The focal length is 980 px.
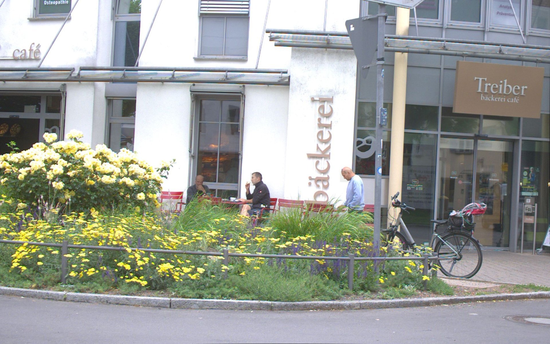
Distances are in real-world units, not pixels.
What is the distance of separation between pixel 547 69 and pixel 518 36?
1.01 metres

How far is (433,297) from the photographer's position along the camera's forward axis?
432 inches

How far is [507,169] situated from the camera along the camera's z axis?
855 inches

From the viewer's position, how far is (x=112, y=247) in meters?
10.00

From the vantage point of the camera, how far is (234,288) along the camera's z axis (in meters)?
9.91

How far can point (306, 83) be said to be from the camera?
19021 mm

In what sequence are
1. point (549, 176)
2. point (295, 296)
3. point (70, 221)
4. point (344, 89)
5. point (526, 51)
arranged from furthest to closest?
point (549, 176) → point (344, 89) → point (526, 51) → point (70, 221) → point (295, 296)

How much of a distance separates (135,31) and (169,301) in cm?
1263

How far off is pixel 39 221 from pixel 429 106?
1004cm

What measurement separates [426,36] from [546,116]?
11.1 feet

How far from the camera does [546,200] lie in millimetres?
21018

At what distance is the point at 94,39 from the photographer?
68.3 feet

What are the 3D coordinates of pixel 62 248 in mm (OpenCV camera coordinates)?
(-2203, 836, 10285)

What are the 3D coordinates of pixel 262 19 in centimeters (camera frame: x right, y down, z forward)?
(-22, -294, 1947)

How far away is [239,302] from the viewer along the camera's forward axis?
31.5 ft

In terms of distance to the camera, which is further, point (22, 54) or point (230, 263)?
point (22, 54)

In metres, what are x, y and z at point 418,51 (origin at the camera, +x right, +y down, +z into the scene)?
(2.78, -2.23, 18.80)

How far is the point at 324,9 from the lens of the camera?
1900 centimetres

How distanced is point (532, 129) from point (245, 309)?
11915 mm

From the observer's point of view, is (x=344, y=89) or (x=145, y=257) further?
(x=344, y=89)

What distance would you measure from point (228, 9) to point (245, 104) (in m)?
3.39

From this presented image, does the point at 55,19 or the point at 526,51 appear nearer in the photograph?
the point at 526,51

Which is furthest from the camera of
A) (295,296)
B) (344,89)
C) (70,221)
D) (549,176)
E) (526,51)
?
(549,176)
